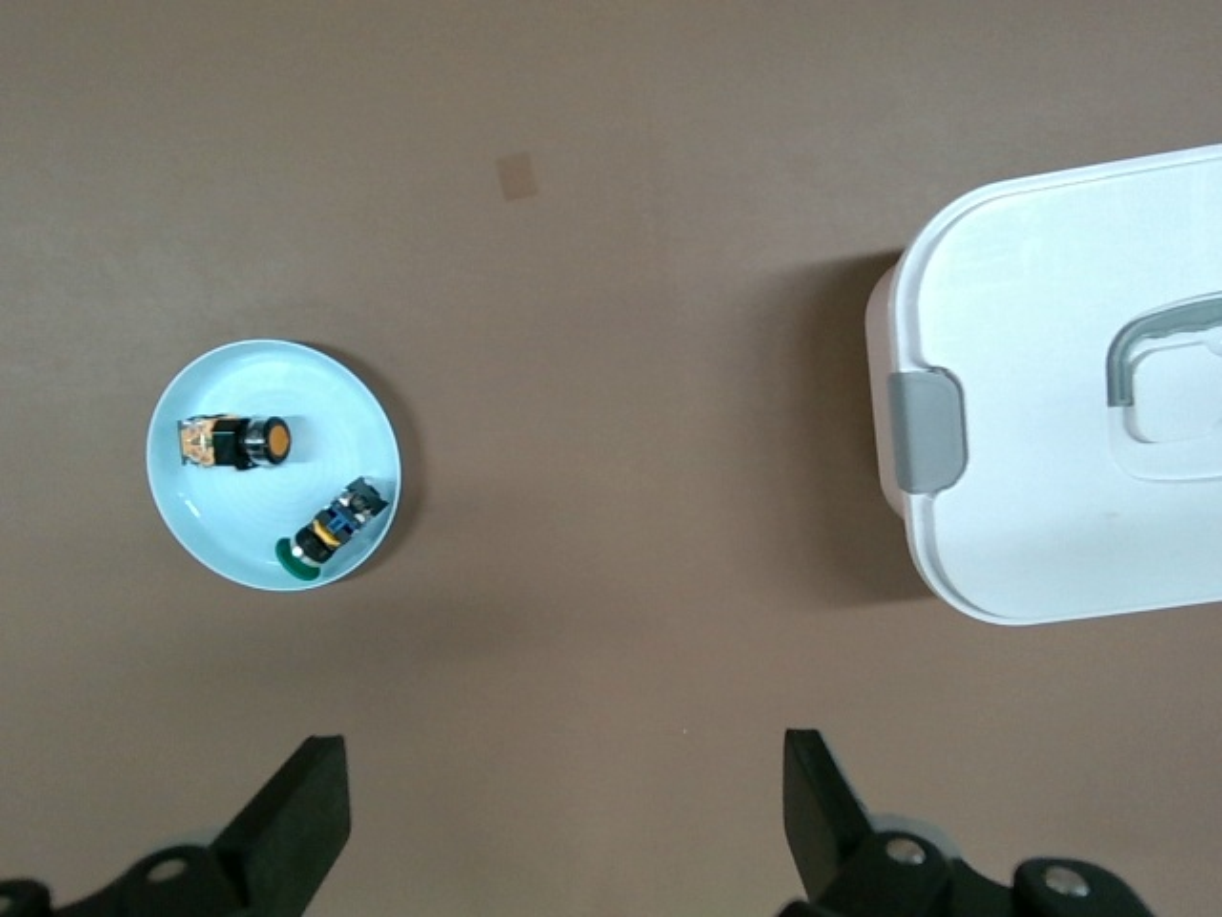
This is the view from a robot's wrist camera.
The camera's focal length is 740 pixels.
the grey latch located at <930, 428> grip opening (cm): 3.7
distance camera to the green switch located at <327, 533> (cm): 51.6
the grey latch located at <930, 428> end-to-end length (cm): 6.5
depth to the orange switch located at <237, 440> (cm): 51.7
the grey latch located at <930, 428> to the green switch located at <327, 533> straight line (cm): 39.4
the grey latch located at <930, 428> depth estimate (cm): 38.2
